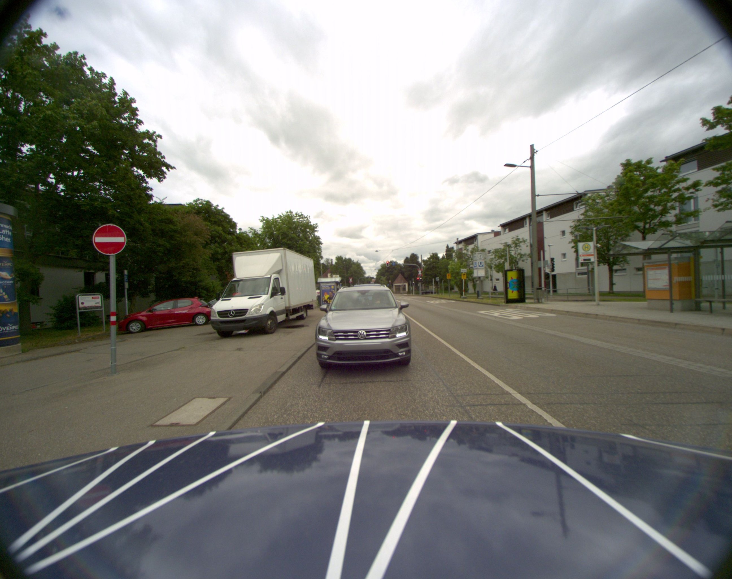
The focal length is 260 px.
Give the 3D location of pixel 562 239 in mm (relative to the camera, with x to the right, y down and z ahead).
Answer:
(23260, -6294, 30637)

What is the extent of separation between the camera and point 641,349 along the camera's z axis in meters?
6.22

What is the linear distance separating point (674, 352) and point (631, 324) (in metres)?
3.50

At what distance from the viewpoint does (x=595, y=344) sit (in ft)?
23.0

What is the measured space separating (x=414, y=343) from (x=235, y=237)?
76.2ft

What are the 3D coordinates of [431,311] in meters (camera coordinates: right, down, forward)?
(4.45, 1.31, 17.85)

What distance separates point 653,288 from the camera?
10.1m

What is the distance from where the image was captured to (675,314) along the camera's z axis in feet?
31.0

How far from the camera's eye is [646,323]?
27.0 feet

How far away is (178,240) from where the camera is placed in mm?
15308

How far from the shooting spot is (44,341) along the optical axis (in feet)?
36.1

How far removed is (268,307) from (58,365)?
17.5 ft

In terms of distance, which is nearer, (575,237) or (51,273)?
(51,273)

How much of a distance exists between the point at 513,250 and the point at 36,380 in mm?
45046

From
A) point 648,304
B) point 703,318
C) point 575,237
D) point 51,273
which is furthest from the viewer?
point 575,237

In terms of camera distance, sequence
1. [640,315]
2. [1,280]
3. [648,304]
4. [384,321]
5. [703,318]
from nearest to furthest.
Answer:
[384,321] → [1,280] → [703,318] → [640,315] → [648,304]

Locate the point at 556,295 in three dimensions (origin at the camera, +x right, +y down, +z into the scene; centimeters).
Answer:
(2046, 35, 2777)

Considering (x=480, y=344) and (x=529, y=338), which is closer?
(x=480, y=344)

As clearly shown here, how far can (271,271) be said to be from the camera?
10.3 metres

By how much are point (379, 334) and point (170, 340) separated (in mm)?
9623

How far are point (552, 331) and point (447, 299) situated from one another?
20869 millimetres

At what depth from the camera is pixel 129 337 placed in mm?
11705

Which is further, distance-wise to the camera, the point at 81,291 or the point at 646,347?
the point at 81,291
